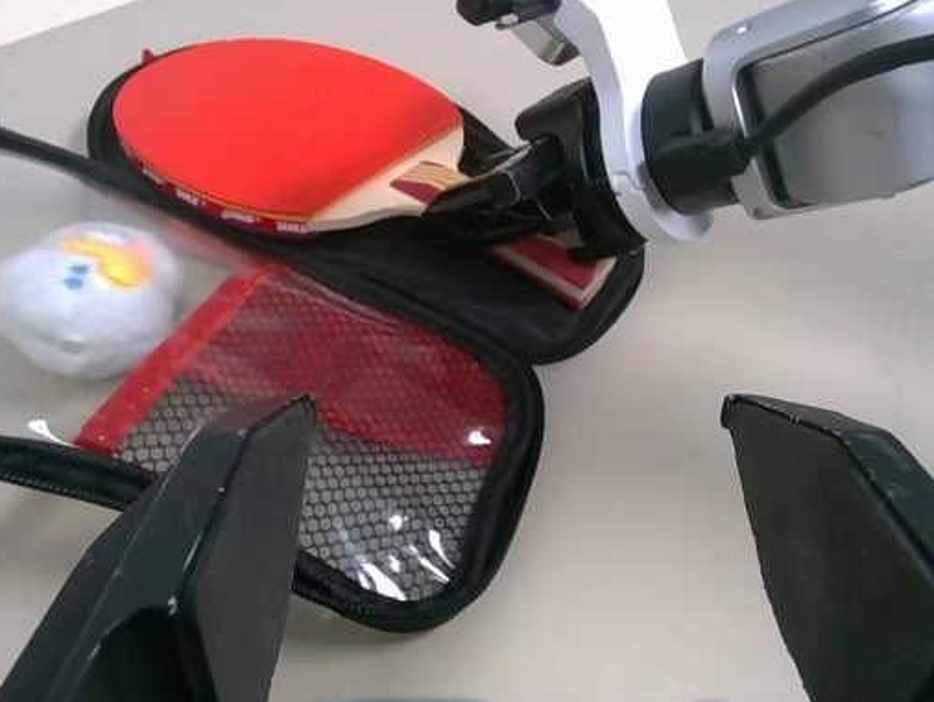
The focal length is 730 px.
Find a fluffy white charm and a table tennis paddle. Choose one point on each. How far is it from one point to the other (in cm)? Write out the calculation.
Fluffy white charm: at (83, 302), depth ≈ 23.0 cm
Table tennis paddle: at (312, 169), depth ≈ 32.1 cm
Difference across the image ≈ 8.5 cm
Depth difference = 32.1 - 23.0 = 9.1 cm
Straight-line distance = √(difference across the image² + depth difference²) = √(8.5² + 9.1²) = 12.5 cm
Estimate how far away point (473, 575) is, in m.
0.207
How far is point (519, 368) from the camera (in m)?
0.264
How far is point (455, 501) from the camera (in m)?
0.225
